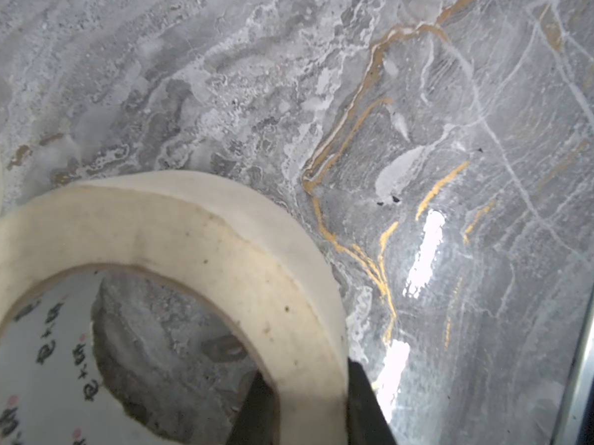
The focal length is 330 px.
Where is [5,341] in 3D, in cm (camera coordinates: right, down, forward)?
(-7.5, 2.8, 9.3)

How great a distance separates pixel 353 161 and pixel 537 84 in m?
0.086

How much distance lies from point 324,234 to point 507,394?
10.1cm

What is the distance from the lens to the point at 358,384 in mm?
84

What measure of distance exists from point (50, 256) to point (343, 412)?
0.075 metres

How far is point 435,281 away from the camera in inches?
5.60

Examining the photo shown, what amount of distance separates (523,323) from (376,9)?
0.140m

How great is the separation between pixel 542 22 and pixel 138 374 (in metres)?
0.221

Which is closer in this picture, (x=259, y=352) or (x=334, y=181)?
(x=259, y=352)

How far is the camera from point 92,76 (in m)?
0.141

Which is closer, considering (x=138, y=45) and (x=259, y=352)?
(x=259, y=352)

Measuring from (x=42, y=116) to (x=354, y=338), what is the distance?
0.157 metres

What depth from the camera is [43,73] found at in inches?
5.57

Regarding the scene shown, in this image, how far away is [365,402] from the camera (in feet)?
0.260

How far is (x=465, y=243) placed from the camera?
5.55 inches

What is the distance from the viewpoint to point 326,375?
75 millimetres

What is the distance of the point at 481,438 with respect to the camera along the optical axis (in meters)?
0.145

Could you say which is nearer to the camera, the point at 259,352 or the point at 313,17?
the point at 259,352

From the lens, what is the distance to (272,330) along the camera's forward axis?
7.5 centimetres

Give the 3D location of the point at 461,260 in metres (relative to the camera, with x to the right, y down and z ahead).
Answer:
(0.071, 0.015, 0.141)

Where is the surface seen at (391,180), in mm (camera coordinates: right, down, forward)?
(41, -17, 140)
